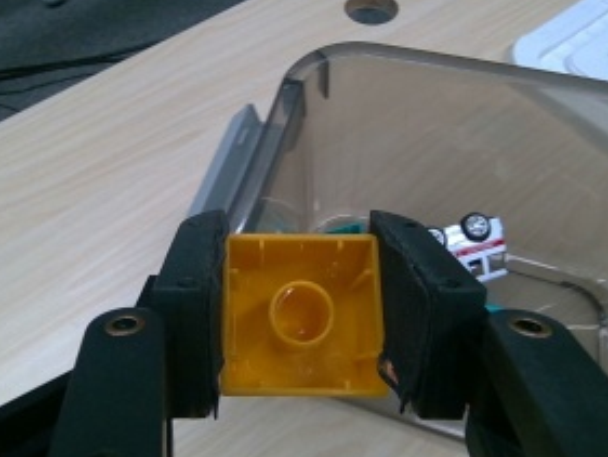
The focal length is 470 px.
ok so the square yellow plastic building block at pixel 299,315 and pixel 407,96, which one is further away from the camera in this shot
pixel 407,96
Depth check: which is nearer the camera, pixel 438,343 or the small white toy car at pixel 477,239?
pixel 438,343
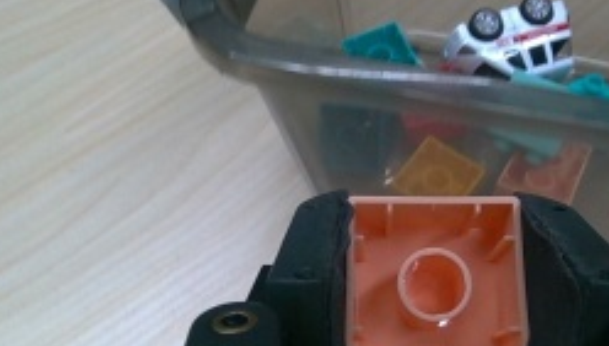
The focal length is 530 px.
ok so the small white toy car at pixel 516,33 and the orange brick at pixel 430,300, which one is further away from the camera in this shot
small white toy car
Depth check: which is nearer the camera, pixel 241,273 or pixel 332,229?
pixel 332,229
